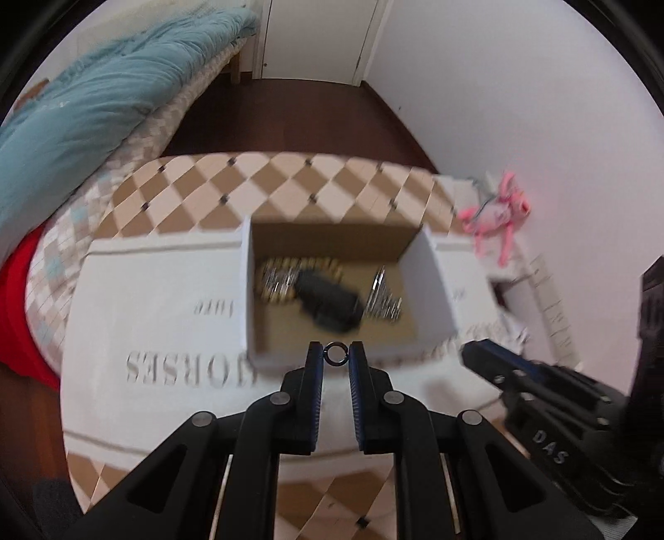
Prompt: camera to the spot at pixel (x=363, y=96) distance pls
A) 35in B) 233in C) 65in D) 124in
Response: C

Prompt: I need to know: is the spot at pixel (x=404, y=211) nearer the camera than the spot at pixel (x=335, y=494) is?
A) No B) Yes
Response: A

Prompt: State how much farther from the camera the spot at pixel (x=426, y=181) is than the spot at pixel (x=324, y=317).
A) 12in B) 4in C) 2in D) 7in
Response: D

